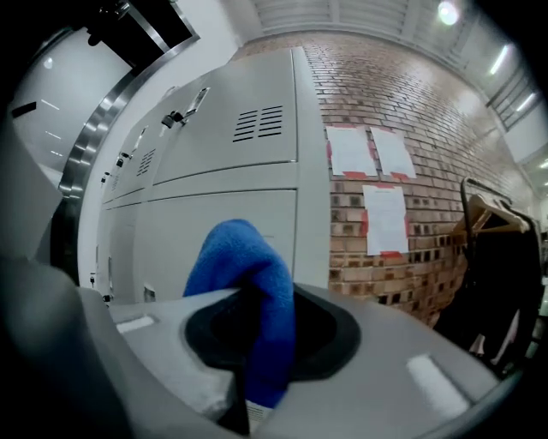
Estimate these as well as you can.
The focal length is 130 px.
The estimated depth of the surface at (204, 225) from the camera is 13.8 centimeters.
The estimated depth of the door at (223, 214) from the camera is 13.5 centimeters.
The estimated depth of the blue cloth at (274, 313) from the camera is 7.6 centimeters.
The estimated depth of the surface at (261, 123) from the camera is 14.9 centimeters.
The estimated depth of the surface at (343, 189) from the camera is 50.9 centimeters.
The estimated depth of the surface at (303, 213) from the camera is 11.6 centimeters.
